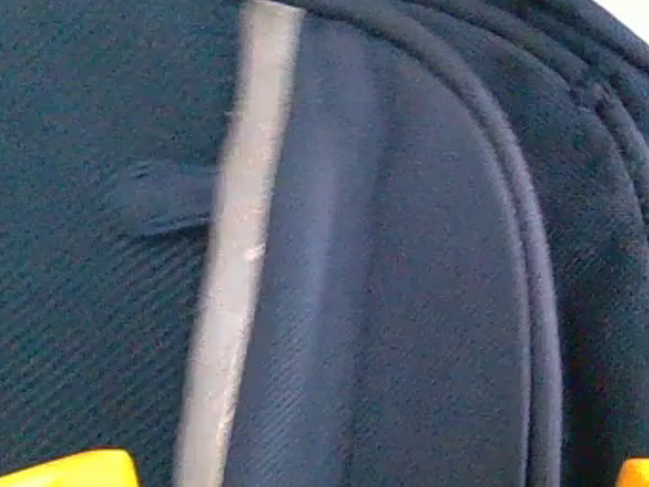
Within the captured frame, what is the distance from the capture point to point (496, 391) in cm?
11.1

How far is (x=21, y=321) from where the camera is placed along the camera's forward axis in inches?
5.30

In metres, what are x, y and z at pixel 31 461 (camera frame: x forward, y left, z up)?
(0.130, 0.049, -0.037)

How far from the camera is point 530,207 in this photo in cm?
11.6

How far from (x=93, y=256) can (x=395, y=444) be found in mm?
61

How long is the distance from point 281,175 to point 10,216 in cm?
5.2

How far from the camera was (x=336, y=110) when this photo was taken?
0.126 metres

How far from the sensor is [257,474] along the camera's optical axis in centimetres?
11.6

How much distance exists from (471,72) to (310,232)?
0.038 m

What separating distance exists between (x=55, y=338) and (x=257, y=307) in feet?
0.124

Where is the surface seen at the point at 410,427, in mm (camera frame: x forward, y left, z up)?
(116, -13, -28)

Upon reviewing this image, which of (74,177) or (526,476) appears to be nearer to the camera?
(526,476)

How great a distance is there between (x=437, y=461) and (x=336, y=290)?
0.101 ft

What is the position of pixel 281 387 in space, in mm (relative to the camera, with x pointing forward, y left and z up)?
(118, 7, -22)

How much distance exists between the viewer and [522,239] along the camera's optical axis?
0.115 meters

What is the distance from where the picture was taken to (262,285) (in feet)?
0.400

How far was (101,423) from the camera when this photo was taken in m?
0.128

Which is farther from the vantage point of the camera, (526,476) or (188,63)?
(188,63)

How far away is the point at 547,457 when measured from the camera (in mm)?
108

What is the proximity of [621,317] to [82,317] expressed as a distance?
0.091m
